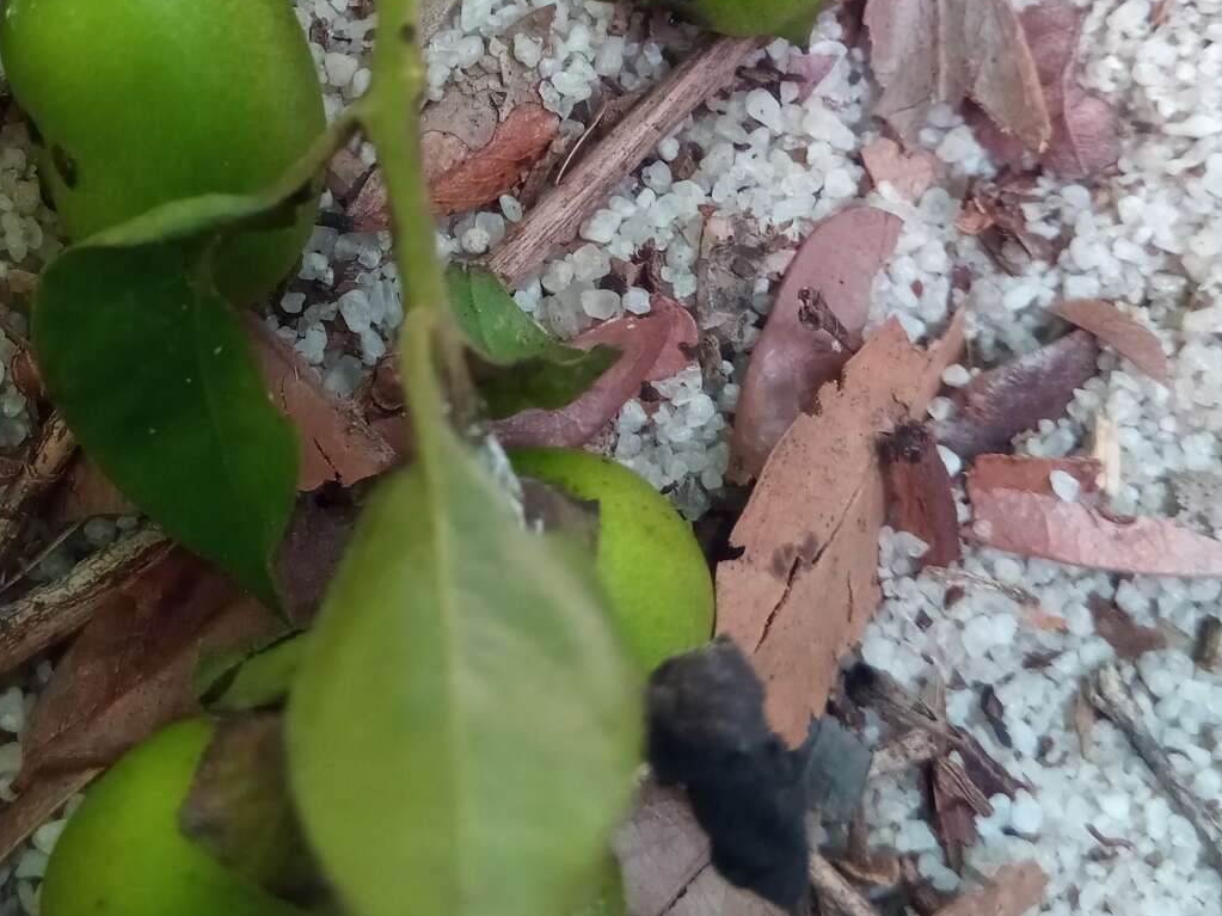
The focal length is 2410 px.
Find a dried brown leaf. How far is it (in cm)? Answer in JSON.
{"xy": [820, 528], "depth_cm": 18.4}
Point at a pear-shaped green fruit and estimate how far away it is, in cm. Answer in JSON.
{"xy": [159, 68], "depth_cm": 15.4}
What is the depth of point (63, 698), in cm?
17.5
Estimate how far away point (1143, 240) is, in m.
0.198
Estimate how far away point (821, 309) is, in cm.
19.2
